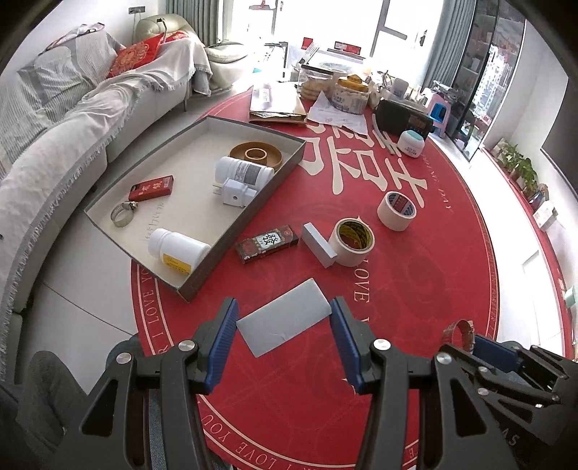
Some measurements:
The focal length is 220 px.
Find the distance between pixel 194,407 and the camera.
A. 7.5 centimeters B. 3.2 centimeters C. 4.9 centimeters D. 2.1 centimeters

C. 4.9 centimeters

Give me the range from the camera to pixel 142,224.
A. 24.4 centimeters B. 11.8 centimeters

A. 24.4 centimeters

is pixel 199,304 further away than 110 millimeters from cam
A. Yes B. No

A. Yes

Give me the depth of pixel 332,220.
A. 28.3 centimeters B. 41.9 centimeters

A. 28.3 centimeters

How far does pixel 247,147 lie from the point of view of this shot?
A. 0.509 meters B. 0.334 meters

B. 0.334 meters

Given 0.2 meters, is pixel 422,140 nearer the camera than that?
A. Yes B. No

B. No

